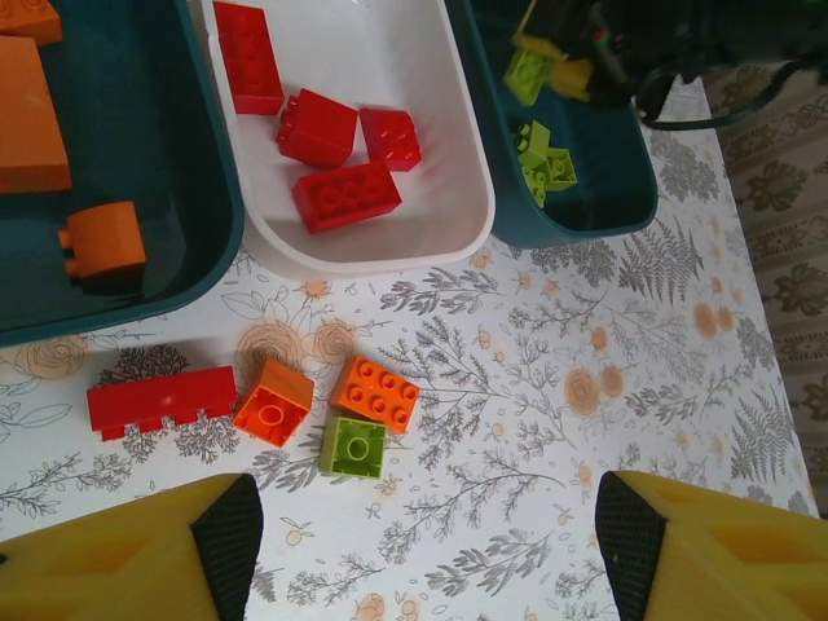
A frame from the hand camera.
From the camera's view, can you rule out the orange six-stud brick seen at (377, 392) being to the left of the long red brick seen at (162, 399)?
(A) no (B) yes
(B) yes

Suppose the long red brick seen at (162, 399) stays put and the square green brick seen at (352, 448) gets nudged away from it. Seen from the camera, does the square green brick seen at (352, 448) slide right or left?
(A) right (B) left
(A) right

